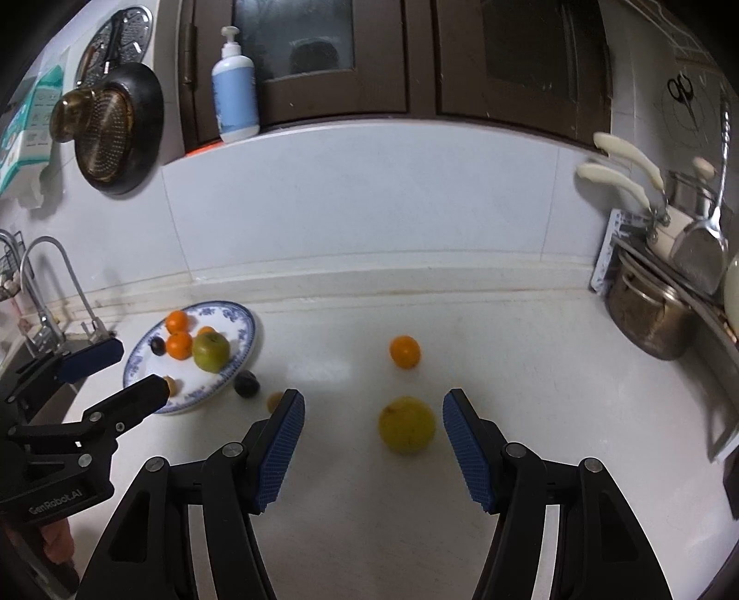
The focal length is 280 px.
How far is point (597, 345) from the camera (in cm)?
31.7
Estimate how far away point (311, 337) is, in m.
0.359
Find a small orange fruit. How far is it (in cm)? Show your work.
Location: (404, 349)
Edges: (400, 336), (411, 368)
Size in the image = sqrt((411 - 400)^2 + (368 - 336)^2) = 34 px
Physical size: about 3.7 cm
Depth = focal length * physical size / size in the image = 280 * 3.7 / 34 = 30.5 cm
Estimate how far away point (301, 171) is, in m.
0.329
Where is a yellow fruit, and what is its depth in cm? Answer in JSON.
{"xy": [406, 423], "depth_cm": 20.7}
